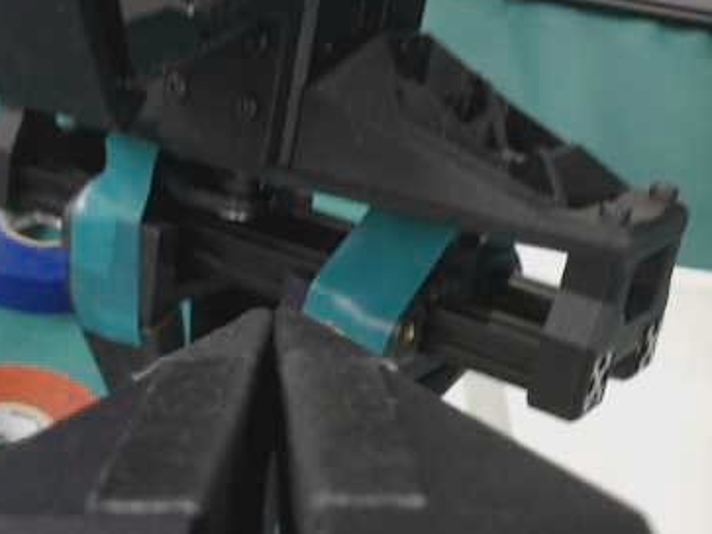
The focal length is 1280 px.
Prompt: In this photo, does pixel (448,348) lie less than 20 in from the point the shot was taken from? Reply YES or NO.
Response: YES

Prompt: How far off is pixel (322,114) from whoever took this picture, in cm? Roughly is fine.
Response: 23 cm

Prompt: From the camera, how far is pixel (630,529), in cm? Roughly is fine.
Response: 9 cm

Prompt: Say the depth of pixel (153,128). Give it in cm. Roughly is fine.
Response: 24 cm

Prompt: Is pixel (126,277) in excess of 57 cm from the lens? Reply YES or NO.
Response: NO

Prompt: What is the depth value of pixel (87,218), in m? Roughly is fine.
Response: 0.25 m

